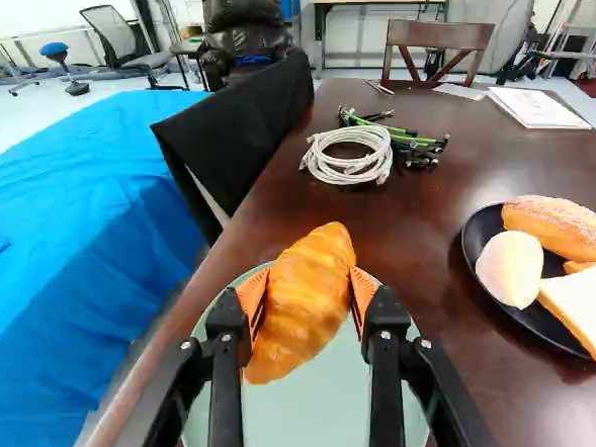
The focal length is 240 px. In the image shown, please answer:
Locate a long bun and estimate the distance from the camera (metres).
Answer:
(561,228), 0.297 metres

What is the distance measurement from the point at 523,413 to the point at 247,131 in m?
0.650

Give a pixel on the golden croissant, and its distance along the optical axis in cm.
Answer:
(303, 299), 15.1 cm

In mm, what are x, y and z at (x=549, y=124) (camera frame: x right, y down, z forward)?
(659, -259, 600)

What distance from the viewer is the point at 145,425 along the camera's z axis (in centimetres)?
8.4

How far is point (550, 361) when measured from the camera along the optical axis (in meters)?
0.240

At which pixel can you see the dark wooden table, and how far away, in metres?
(409,218), 0.405 metres

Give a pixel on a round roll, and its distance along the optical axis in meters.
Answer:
[509,270], 0.268 meters

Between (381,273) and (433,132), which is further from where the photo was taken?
(433,132)

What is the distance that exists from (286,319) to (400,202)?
359mm

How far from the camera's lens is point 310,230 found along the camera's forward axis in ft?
1.306

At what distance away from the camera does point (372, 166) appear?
50.3 centimetres

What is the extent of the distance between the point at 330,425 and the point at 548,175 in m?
0.617

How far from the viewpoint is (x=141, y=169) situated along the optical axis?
94.8 centimetres

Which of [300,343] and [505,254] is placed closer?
[300,343]

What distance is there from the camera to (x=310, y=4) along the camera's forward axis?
3.161 meters

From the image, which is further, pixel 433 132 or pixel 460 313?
pixel 433 132

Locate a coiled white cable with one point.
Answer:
(324, 164)

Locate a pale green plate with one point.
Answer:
(307, 417)

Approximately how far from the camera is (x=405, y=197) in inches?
17.50

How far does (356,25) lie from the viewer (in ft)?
10.753

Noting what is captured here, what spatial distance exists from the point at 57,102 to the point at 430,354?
487.1cm

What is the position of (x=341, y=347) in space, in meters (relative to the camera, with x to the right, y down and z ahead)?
(0.049, 0.139, 0.261)
